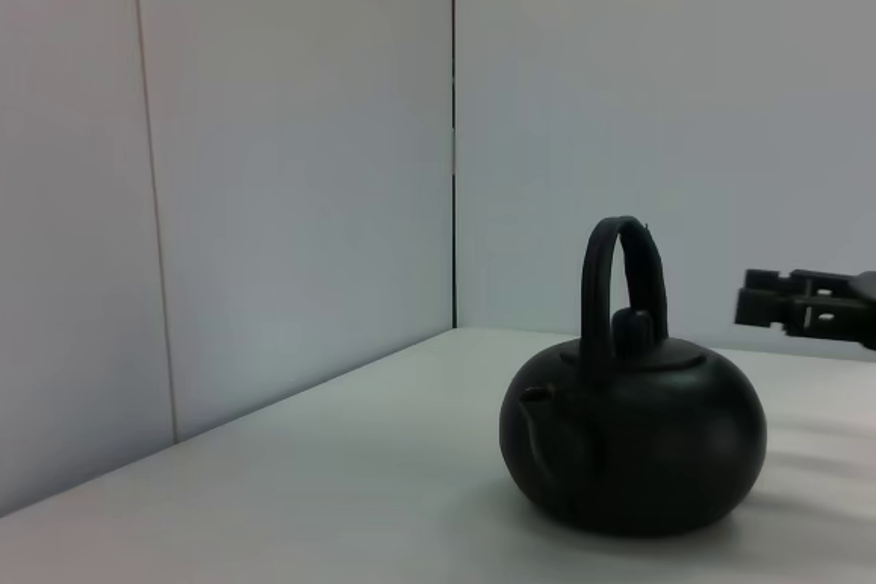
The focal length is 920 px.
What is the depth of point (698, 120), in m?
0.813
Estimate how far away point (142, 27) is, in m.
0.573
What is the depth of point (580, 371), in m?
0.451
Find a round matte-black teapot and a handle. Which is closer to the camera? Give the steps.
Round matte-black teapot: at (631, 428), depth ≈ 43.6 cm
Handle: at (642, 259), depth ≈ 49.8 cm
Comparison: 43.6 < 49.8
Closer to the camera: round matte-black teapot
